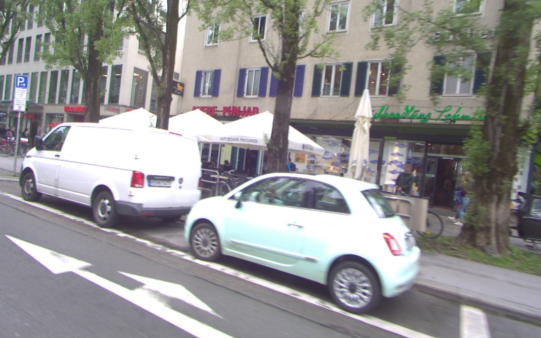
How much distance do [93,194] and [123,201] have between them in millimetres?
956

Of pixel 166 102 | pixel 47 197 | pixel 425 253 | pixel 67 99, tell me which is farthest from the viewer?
pixel 67 99

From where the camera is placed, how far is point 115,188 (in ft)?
19.8

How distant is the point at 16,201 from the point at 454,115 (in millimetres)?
14254

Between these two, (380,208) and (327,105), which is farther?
(327,105)

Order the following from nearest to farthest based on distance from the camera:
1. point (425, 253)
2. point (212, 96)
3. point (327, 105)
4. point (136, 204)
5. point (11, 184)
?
point (136, 204), point (425, 253), point (11, 184), point (327, 105), point (212, 96)

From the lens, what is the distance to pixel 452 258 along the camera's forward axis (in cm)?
700

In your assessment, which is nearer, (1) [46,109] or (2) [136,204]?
(2) [136,204]

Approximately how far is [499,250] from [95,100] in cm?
1647

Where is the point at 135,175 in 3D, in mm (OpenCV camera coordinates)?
(-2355, 114, 5754)

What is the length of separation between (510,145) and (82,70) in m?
16.6

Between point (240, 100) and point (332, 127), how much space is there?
237 inches

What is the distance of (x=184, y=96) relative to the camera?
21.7 m

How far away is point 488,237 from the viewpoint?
300 inches

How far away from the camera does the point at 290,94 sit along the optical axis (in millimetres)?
10542

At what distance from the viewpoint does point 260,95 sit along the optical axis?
18.8m

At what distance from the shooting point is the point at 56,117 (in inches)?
1258

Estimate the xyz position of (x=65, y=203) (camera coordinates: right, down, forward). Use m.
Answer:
(-5.09, 0.82, 8.15)

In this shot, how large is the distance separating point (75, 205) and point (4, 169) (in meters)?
7.49

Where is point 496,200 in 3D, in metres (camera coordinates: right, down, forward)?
(5.01, 0.66, 7.54)

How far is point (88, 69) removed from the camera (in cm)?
1561

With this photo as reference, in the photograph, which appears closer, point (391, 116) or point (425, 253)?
point (425, 253)

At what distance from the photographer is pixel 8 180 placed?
10.3 meters
